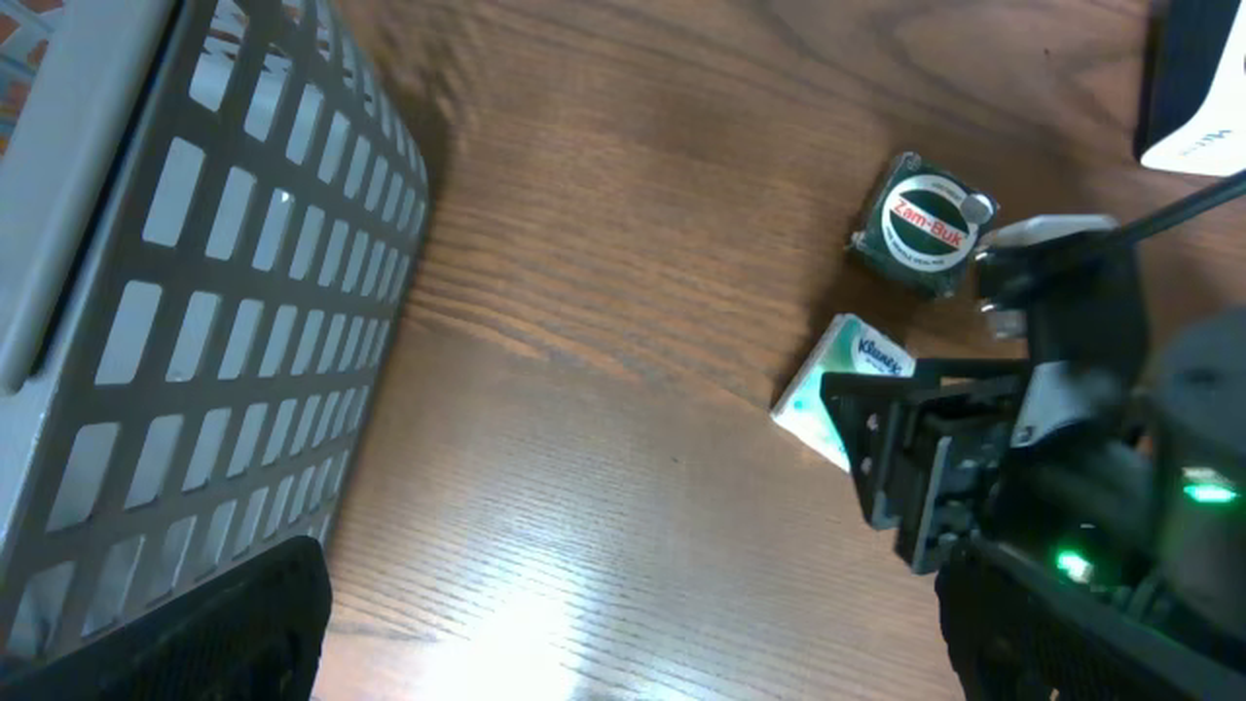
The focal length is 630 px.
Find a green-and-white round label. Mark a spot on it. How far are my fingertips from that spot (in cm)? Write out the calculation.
Where the fingertips would meet: at (622, 575), depth ≈ 9.5 cm
Green-and-white round label: at (927, 230), depth ≈ 35.9 cm
Ahead = object depth - fingertip depth = 35.9 - 9.5 = 26.4 cm
Right of the fingertips ≈ 17.2 cm
Down from the fingertips ≈ -10.3 cm
Straight-line distance = √(ahead² + right² + down²) = √(26.4² + 17.2² + (-10.3)²) = 33.1 cm
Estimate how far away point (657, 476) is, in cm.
37.9
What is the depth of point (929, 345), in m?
0.379
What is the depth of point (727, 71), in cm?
38.9
